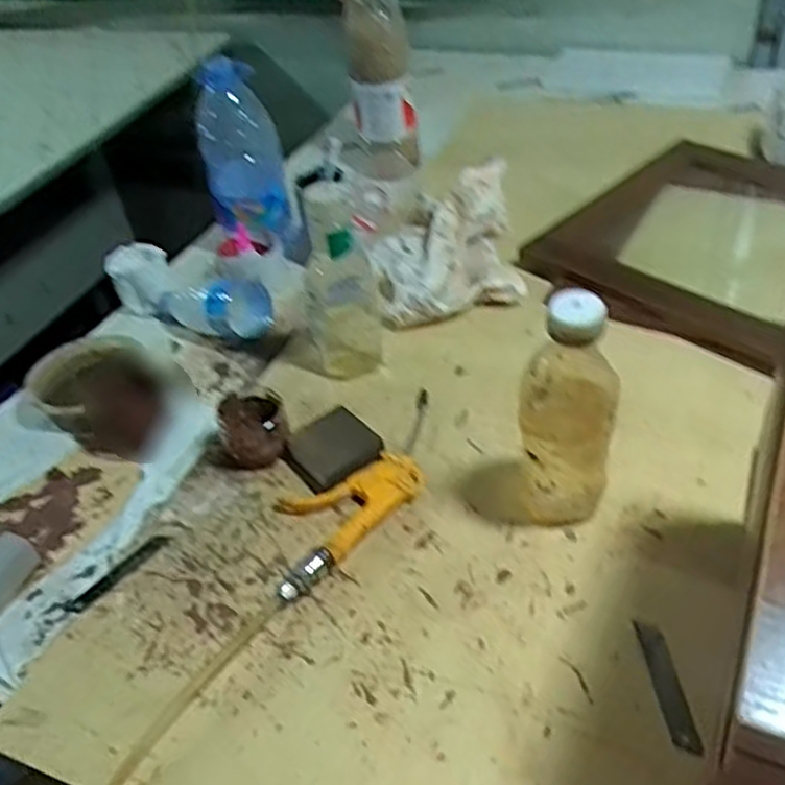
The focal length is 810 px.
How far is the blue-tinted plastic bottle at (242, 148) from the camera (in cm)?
96.8
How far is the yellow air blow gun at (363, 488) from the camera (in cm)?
70.6
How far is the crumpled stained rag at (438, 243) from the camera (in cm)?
94.4
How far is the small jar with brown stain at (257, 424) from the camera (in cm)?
74.8
